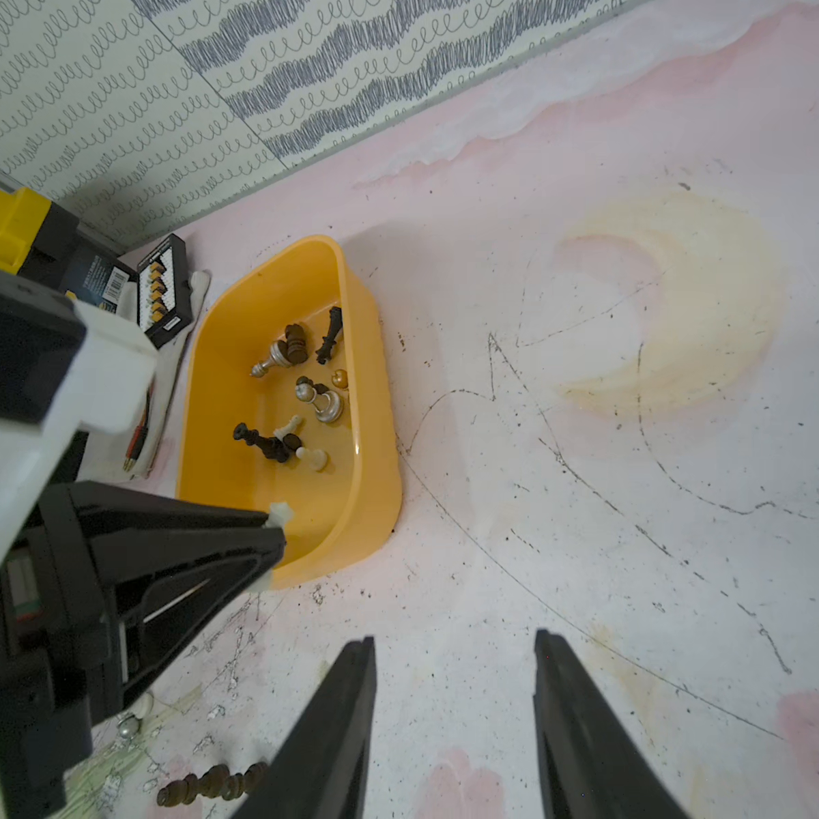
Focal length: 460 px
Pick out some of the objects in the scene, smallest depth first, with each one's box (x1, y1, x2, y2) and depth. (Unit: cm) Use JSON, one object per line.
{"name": "brown twisted object", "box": [156, 762, 268, 807], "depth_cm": 30.1}
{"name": "yellow plastic bin", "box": [177, 236, 402, 588], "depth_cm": 35.0}
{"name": "black chess piece", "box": [233, 422, 293, 463], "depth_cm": 38.2}
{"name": "black chess piece", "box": [284, 324, 308, 364], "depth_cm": 41.3}

